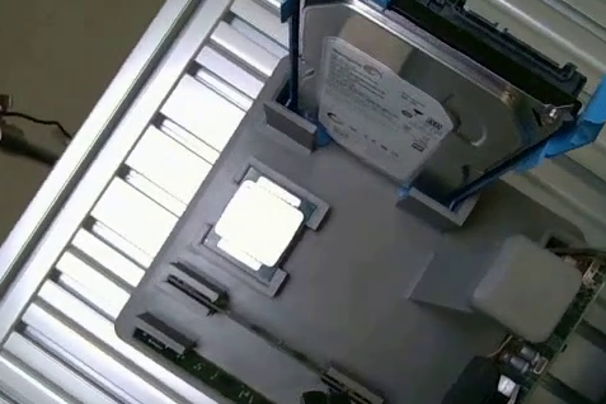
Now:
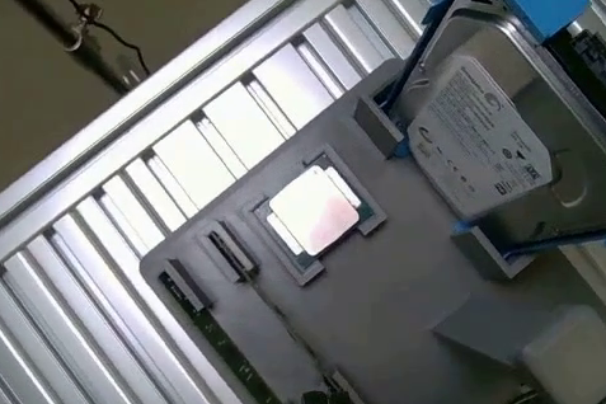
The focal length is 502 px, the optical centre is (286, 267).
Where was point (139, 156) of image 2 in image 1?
[81, 227]
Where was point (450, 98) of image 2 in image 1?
[338, 80]
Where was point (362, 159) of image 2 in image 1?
[290, 159]
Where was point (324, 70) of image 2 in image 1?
[228, 88]
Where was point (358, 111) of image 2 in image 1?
[268, 116]
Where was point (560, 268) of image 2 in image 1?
[511, 198]
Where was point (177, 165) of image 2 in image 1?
[120, 223]
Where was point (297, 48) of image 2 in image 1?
[196, 76]
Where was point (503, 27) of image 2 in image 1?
[349, 3]
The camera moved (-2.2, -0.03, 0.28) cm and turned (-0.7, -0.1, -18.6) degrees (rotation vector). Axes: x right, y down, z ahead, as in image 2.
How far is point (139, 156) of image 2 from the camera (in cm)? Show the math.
Match in image 1: (81, 227)
Lens distortion: small
Without the rotation = (81, 227) rotated by (0.7, 0.1, 18.6) degrees = (106, 158)
Disparity in x = 106 - 139 = -33 px
Pixels from centre = 106 - 286 = -180 px
Depth = (focal length · move right - pixels from centre · move ahead) / disparity = (502 · (-2.2) - (-180) · 0.28) / (-33) = (-1104.4 - (-50.4)) / (-33) = -1054 / (-33) = 31.9 cm
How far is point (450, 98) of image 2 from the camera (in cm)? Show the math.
Match in image 1: (338, 80)
Lens distortion: small
Without the rotation = (338, 80) rotated by (0.7, 0.1, 18.6) degrees = (397, 100)
Disparity in x = 397 - 450 = -53 px
Pixels from centre = 397 - 286 = 111 px
Depth = (focal length · move right - pixels from centre · move ahead) / disparity = (502 · (-2.2) - 111 · 0.28) / (-53) = (-1104.4 - 31.08) / (-53) = -1135.48 / (-53) = 21.4 cm
